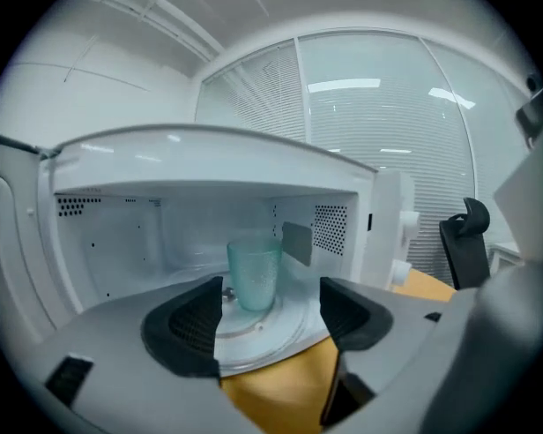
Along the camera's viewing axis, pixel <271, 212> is 36.6 centimeters out.
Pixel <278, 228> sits 33.6 centimeters from the camera.
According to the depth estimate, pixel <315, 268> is 20.4 centimeters from the camera.
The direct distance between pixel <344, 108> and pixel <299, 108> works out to 26.8 centimeters.
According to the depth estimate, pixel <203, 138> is 6.6 centimeters from the camera.
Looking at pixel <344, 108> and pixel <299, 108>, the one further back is pixel <299, 108>.
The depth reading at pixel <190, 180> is 6.9 centimeters.
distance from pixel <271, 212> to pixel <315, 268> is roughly 20.3 centimeters
